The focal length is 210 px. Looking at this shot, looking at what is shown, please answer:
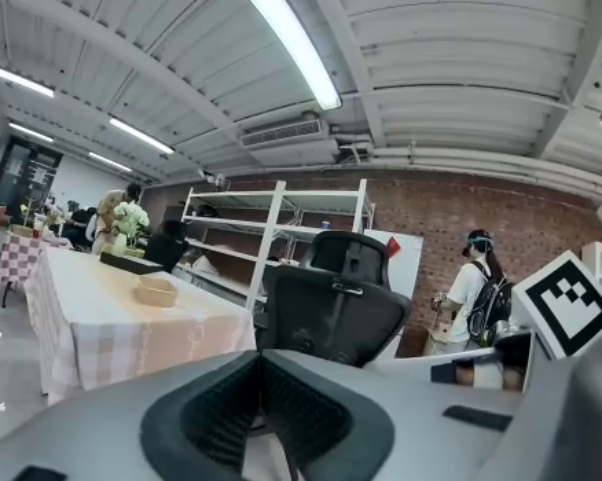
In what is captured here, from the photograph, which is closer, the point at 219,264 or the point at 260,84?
the point at 260,84

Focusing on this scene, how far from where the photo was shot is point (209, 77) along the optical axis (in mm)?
1941

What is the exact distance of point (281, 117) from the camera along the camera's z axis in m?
2.583

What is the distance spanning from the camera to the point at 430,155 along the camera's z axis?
215.4 cm

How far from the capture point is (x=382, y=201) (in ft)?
8.495

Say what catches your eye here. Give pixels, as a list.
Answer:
- container (155, 290)

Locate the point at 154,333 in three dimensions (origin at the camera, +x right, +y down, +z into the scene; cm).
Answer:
(-31.8, 20.9, 36.2)

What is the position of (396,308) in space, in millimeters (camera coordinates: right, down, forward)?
(331, 226, 681)

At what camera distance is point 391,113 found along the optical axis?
213.5 cm

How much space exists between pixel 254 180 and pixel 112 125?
3104 millimetres

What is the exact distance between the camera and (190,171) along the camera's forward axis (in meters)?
4.610

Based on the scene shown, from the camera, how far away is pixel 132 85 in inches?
75.97

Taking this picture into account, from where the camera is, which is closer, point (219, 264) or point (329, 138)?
point (329, 138)

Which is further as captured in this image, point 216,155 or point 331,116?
point 216,155

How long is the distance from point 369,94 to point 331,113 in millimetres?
661

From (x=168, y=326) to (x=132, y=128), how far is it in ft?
11.792

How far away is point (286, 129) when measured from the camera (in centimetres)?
247.2

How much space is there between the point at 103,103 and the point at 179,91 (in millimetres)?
1898
